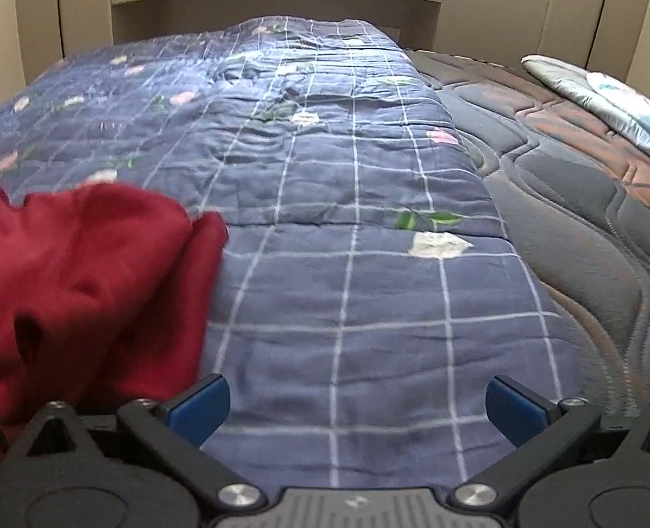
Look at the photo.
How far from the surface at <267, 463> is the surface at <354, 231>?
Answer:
19.4 cm.
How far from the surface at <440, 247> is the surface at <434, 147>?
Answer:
17.2 cm.
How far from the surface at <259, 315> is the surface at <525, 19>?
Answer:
173.6 cm.
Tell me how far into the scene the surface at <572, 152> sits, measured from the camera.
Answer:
59.7 cm.
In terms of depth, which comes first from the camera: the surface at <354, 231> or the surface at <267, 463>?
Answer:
The surface at <267, 463>.
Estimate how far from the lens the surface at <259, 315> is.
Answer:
25.2 cm.
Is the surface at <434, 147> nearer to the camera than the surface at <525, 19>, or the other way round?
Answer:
The surface at <434, 147>.
